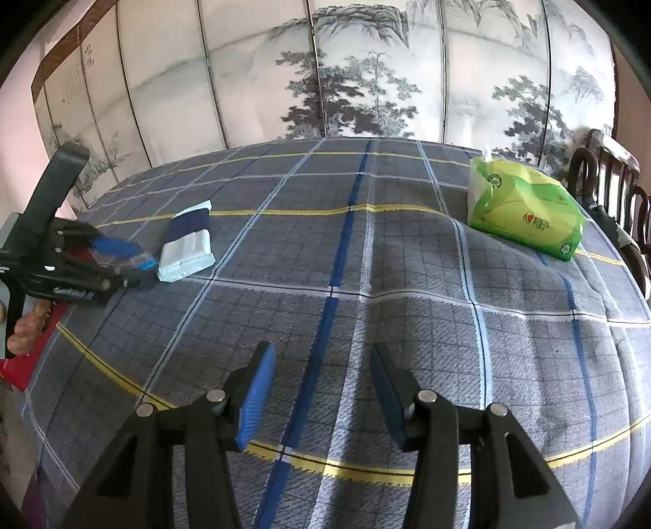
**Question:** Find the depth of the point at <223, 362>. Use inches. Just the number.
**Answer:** 5.6

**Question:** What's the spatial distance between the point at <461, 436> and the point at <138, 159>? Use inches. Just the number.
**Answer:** 65.7

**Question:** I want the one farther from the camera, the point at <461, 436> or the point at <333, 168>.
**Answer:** point at <333, 168>

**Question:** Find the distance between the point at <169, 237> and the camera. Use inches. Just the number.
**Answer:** 9.1

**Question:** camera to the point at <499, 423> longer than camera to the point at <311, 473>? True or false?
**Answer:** false

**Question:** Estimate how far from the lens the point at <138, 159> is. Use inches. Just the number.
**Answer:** 41.0

